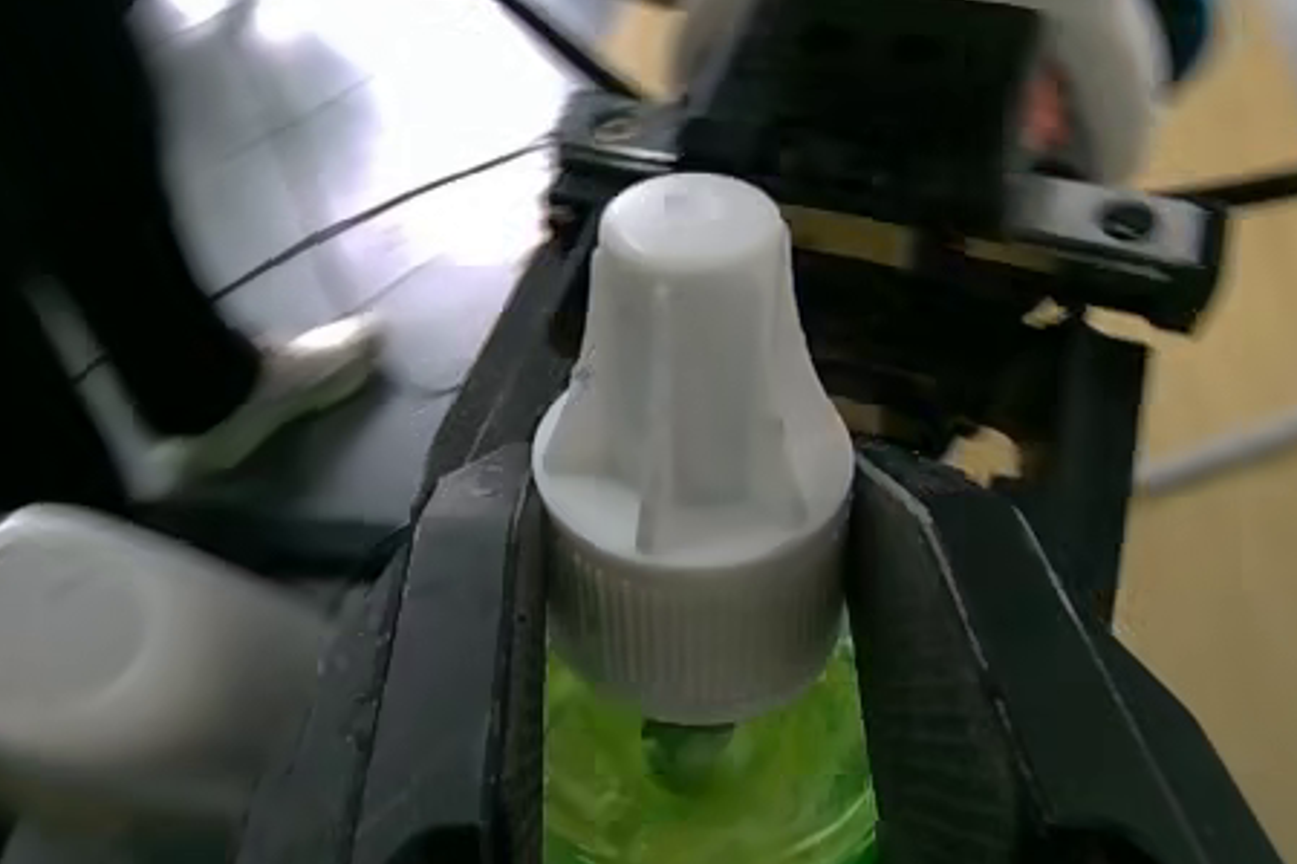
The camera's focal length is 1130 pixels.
(1) What's the actual width across the white cap?
A: 0.026 metres B: 0.013 metres
Solution: A
(2) Tell me the actual length of the white cap.
A: 0.046 metres B: 0.065 metres
Solution: A
(3) How far is the white cap from me, looking through this camera?
A: 0.085 metres B: 0.184 metres
Solution: A
